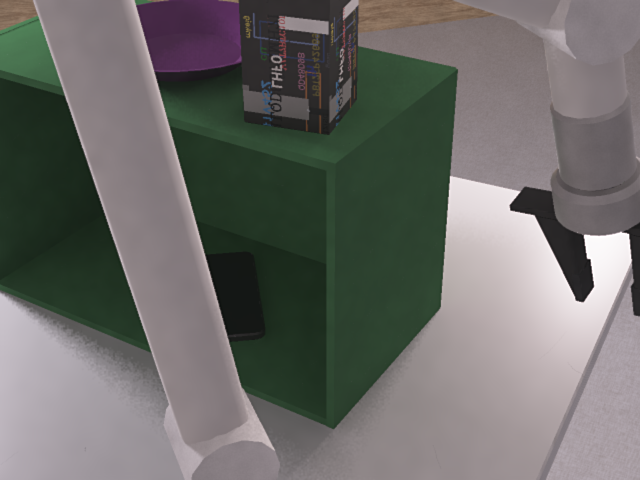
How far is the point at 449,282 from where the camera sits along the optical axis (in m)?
1.04

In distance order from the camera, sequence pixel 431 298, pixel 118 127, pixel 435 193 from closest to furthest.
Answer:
pixel 118 127
pixel 435 193
pixel 431 298

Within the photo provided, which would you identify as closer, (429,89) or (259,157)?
(429,89)

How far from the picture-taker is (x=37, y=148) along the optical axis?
1028 mm

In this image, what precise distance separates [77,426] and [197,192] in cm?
33.6

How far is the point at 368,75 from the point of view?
0.86 m

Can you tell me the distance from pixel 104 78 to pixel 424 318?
542mm

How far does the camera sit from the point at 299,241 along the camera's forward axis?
3.488 feet

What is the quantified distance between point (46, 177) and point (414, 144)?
420 millimetres

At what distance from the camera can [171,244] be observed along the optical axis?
0.55m

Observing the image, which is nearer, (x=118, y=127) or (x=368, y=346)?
(x=118, y=127)

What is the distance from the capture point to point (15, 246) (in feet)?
3.41

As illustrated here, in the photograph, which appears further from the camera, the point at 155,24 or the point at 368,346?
the point at 155,24

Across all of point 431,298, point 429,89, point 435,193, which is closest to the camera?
point 429,89

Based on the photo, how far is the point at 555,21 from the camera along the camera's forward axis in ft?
1.91

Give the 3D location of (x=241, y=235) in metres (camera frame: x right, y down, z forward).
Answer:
(-0.085, -0.005, 1.105)

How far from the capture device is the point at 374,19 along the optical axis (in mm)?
3878

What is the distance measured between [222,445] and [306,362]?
29.5 centimetres

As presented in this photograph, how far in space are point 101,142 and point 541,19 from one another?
0.852 feet

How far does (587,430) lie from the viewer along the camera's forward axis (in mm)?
2004

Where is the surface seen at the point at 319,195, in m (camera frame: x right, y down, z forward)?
(-0.001, -0.045, 1.019)

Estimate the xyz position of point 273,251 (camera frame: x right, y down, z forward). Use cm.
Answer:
(-4.9, 1.2, 107.8)

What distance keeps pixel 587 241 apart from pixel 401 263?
1.036 ft
